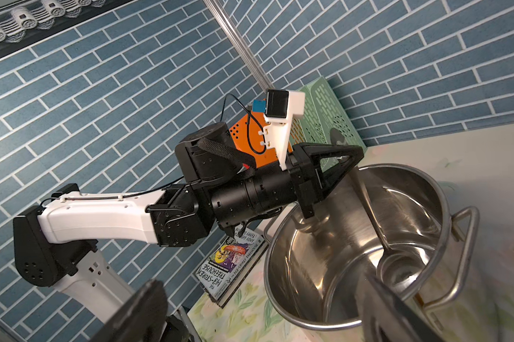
- To grab the pot at (323,251), do I steer left or right?
(1) left (2) right
- 2
- what's the forward distance to the pot at (323,251) from the fingertips along the gripper's axis
(1) 1.216 meters (2) 2.541 meters (3) 0.582 meters (4) 0.279 meters
- 4
